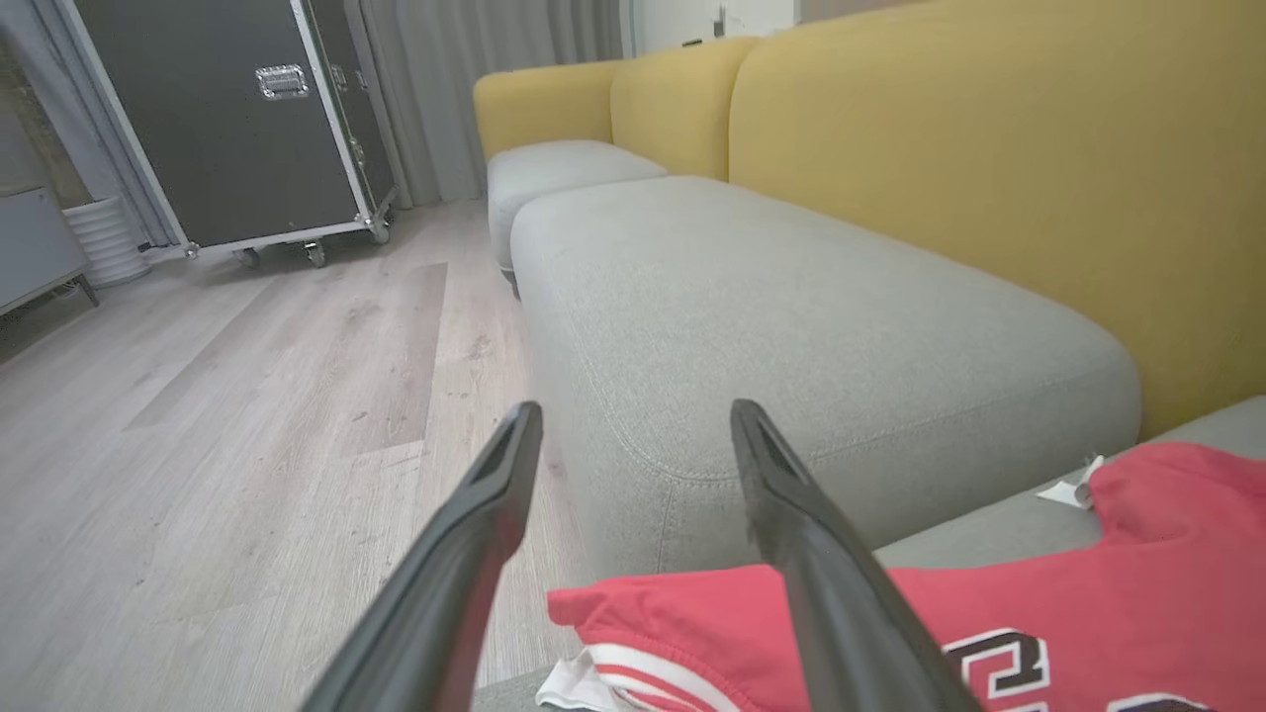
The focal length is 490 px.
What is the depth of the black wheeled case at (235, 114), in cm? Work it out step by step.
True size ≈ 75.5 cm
Edge pixels: (134, 155), (339, 74)
Size in pixels = √((339 - 134)² + (155 - 74)²) = 220 px
Distance from the camera = focal length × true size / size in pixels = 490 × 75.5 / 220 = 168.2 cm
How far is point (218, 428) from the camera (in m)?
1.041
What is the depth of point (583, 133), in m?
2.219
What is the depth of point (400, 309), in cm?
153.7
